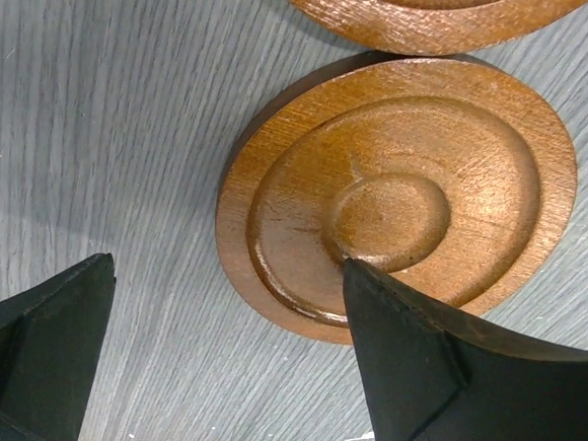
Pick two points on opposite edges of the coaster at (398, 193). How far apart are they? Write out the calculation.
Actual size ≈ 10.5 cm
Opposite edges: (216, 230), (573, 149)
Size in the image = sqrt((573 - 216)^2 + (230 - 149)^2) = 366 px
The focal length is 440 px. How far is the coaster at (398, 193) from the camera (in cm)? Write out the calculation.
Depth = focal length * actual size / size in the image = 440 * 10.5 / 366 = 12.6 cm
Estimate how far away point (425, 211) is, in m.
0.139
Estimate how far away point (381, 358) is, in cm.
11.0
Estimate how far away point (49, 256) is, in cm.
16.3
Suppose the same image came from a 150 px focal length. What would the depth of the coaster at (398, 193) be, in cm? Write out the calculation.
Depth = focal length * actual size / size in the image = 150 * 10.5 / 366 = 4.3 cm
